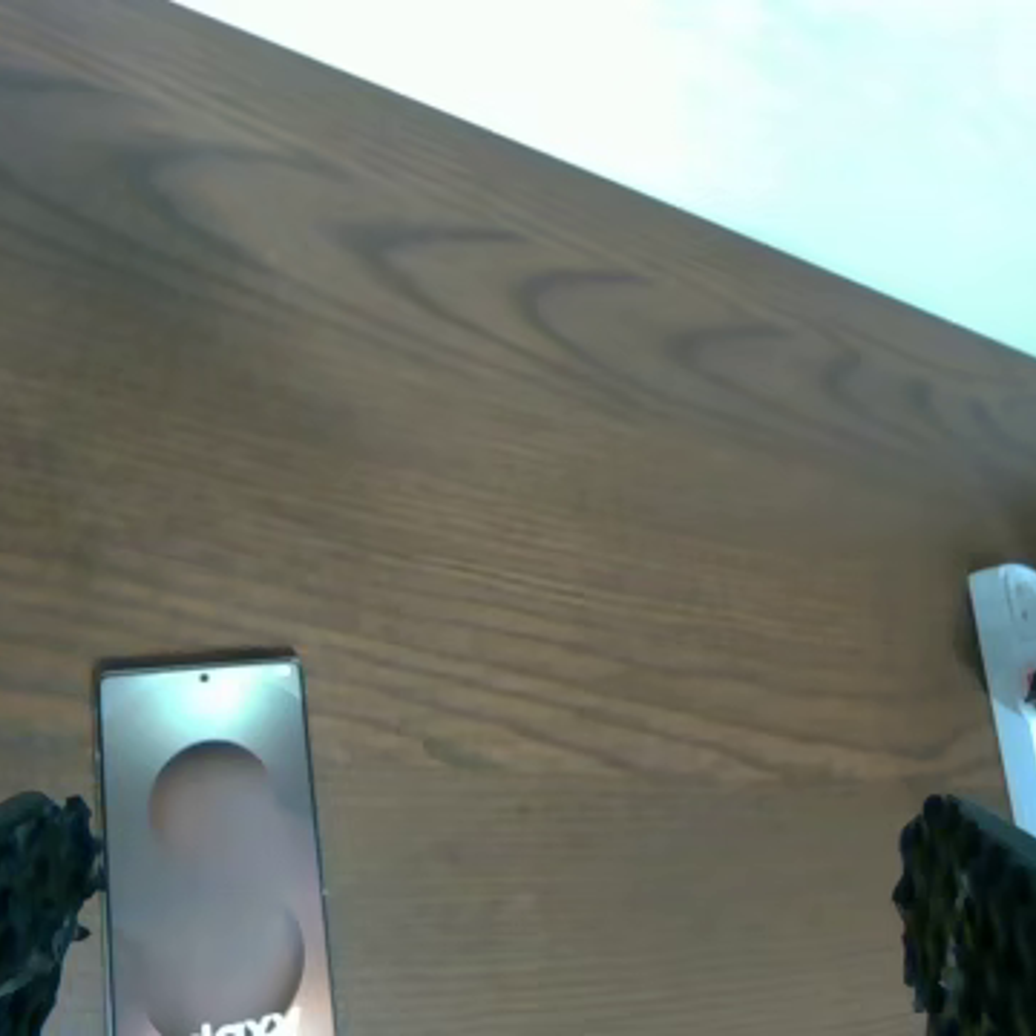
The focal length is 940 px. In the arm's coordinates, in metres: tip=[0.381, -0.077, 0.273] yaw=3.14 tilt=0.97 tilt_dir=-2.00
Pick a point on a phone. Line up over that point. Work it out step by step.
Phone: at (220, 962)
Where the gripper would land: (71, 883)
Error right in the image ~ 0.052 m
Error up in the image ~ -0.025 m
Image right, in the arm's axes = (cos(yaw), sin(yaw)) = (cos(3.14), sin(3.14)) = (-1.000, 0.002)
Image up, in the arm's axes = (-sin(yaw), cos(yaw)) = (-0.002, -1.000)
Move = error right * image right + error up * image up = 0.052 * (-1.000, 0.002) + (-0.025) * (-0.002, -1.000) = (-0.052, 0.025) m
Goal = tip + move = (0.381, -0.077) + (-0.052, 0.025) = (0.329, -0.052) m
Length of the move = sqrt((-0.052)**2 + 0.025**2) = 0.058 m
Lined up before the move (within 0.02 m)? 0.058 >= 0.02, so no
